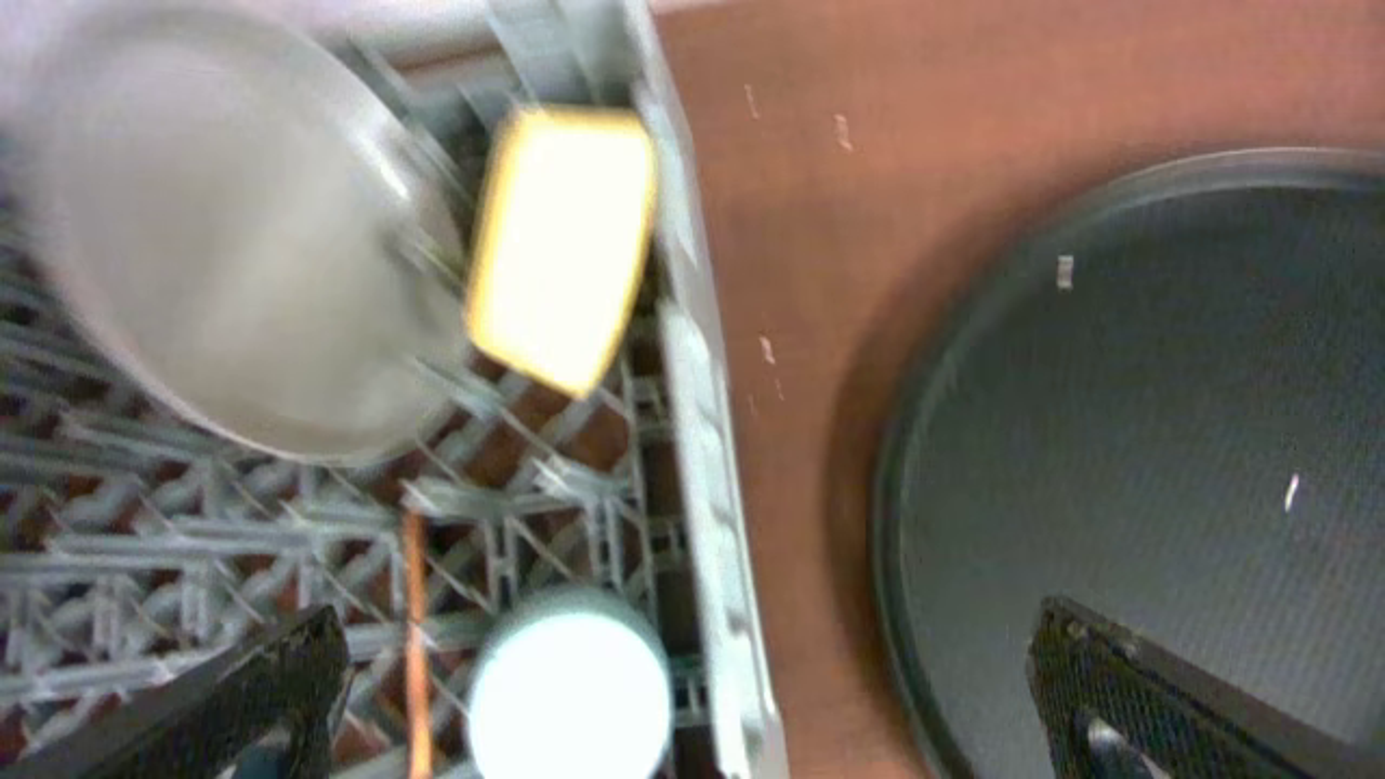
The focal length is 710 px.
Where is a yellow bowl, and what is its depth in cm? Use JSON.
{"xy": [563, 239], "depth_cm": 26.0}
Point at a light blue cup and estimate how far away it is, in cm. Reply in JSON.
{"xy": [565, 691], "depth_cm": 21.1}
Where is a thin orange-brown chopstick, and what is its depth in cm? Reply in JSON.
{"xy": [412, 628], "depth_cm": 32.7}
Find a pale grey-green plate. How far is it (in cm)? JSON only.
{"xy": [219, 262], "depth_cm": 27.6}
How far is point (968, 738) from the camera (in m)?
0.30
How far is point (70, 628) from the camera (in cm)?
35.4
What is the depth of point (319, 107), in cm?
32.5
